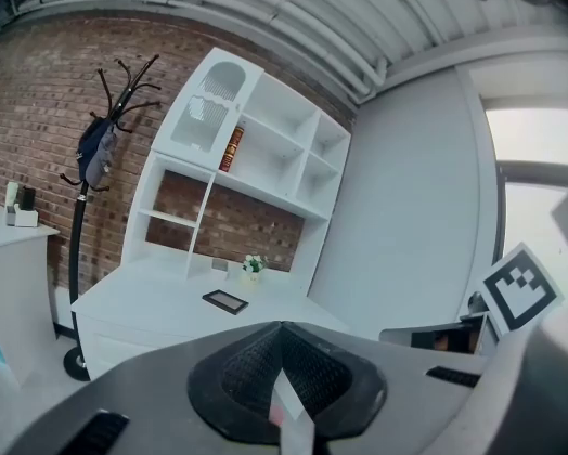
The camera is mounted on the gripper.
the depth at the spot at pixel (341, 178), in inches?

58 in

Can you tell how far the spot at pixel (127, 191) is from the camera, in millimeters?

708 mm

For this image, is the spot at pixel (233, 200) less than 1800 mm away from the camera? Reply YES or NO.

YES

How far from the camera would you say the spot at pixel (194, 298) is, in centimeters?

52 cm

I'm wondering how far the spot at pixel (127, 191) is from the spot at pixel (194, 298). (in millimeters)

765 mm

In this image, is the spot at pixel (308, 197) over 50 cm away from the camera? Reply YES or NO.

YES

